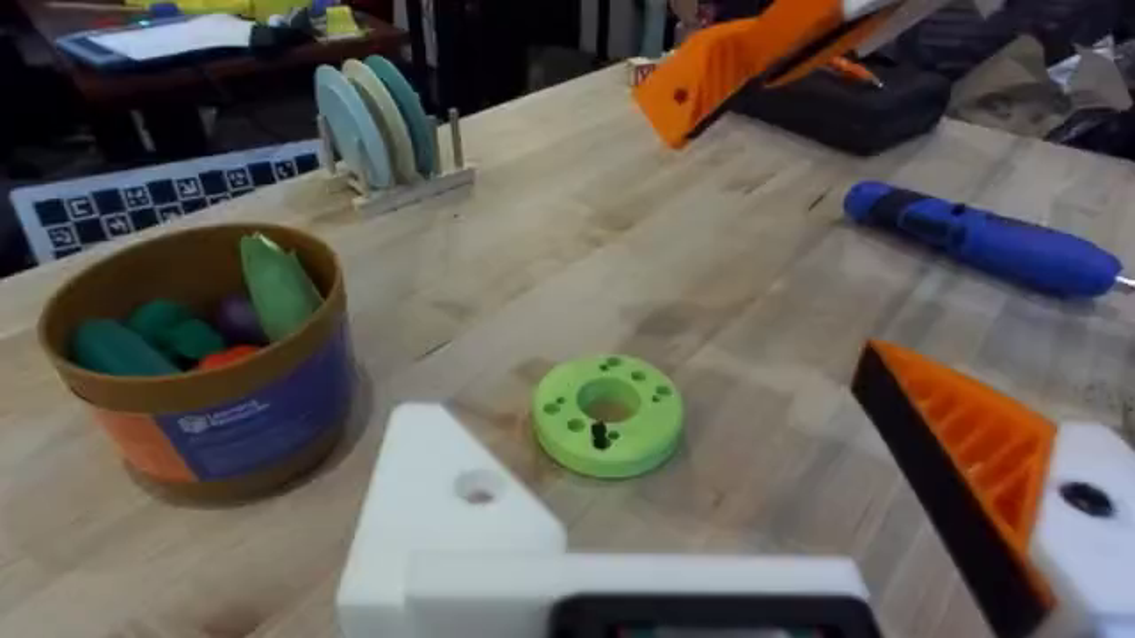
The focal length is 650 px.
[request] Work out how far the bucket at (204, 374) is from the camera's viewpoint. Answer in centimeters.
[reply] About 28.1 cm.
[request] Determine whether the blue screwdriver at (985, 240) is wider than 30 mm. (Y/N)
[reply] Y.
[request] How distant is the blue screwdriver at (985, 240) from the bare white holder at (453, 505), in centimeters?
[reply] About 55.0 cm.
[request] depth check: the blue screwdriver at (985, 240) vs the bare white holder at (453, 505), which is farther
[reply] The blue screwdriver.
